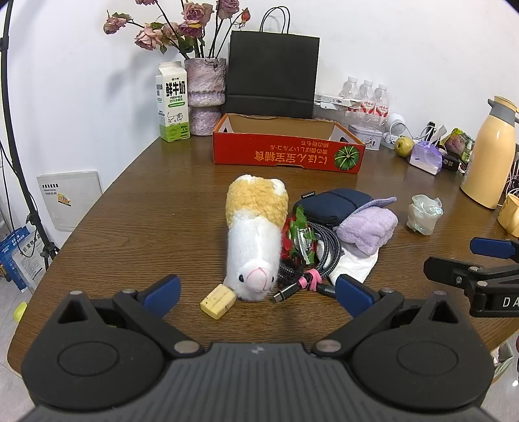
Planning a pinch grasp on the white plush toy: how wide is it? Answer: Somewhere near 1.9 inches.
For this photo, is the black paper carrier bag or the red box closer to the camera? Answer: Should be the red box.
distance from camera to the white plush toy? Answer: Roughly 8.4 inches from the viewpoint.
